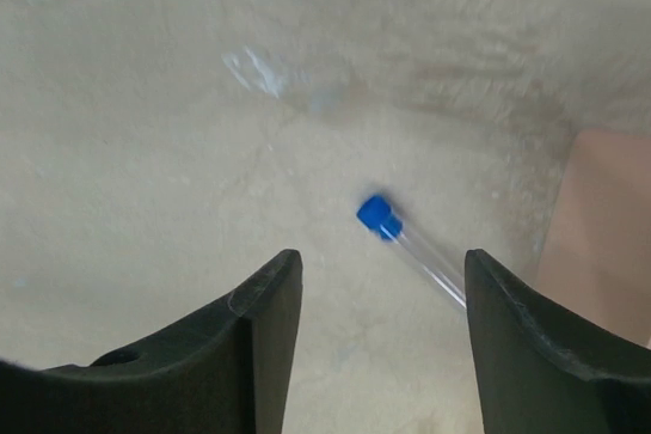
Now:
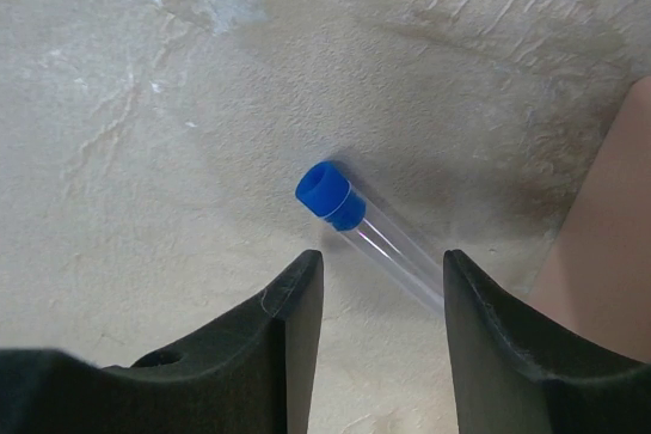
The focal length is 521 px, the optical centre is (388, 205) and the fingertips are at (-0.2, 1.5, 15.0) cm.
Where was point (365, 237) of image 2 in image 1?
[404, 250]
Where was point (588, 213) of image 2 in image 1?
[559, 226]
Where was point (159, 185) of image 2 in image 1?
[266, 215]
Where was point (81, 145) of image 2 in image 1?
[221, 188]
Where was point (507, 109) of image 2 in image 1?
[493, 156]
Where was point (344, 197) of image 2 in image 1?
[388, 219]
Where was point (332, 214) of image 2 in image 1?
[380, 232]
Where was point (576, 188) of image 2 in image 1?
[550, 211]
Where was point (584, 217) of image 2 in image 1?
[557, 230]
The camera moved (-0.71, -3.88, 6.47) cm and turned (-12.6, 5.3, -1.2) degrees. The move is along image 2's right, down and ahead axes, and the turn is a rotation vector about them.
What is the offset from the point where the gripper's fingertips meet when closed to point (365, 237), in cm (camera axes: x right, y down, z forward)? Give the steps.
Same point in image 1: (404, 250)
Lens distortion: small
Without the rotation = (404, 250) rotated by (12.6, -5.3, 1.2) degrees = (356, 135)
Shift in y = 135 - 237 = -102 px
Pixels from centre = 135 - 205 = -70 px
Depth = (focal length * move down - pixels from centre * move ahead) / shift = (521 * (-3.88) - (-70) * 6.47) / (-102) = (-2021.48 - (-452.9)) / (-102) = -1568.58 / (-102) = 15.4 cm
Right of the camera = (x - centre x) * depth / focal length = (365 - 388) * 15.4 / 521 = -0.7 cm
Down from the camera = (y - centre y) * depth / focal length = (237 - 205) * 15.4 / 521 = 0.9 cm
Offset = (right, down, depth) - fingertips = (-0.7, 0.9, 15.4) - (-0.2, 1.5, 15.0) = (-0.5, -0.6, 0.4) cm
Between the fingers? maybe
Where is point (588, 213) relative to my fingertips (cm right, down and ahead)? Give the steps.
Same point in image 1: (559, 226)
Lens distortion: small
Without the rotation = (559, 226) rotated by (12.6, -5.3, 1.2) degrees = (510, 114)
Shift in y = 114 - 213 = -99 px
Pixels from centre = 114 - 205 = -91 px
Depth = (focal length * move down - pixels from centre * move ahead) / shift = (521 * (-3.88) - (-91) * 6.47) / (-99) = (-2021.48 - (-588.77)) / (-99) = -1432.71 / (-99) = 14.5 cm
Right of the camera = (x - centre x) * depth / focal length = (588 - 388) * 14.5 / 521 = 5.6 cm
Down from the camera = (y - centre y) * depth / focal length = (213 - 205) * 14.5 / 521 = 0.2 cm
Offset = (right, down, depth) - fingertips = (5.6, 0.2, 14.5) - (-0.2, 1.5, 15.0) = (5.8, -1.3, -0.5) cm
Between the fingers? no
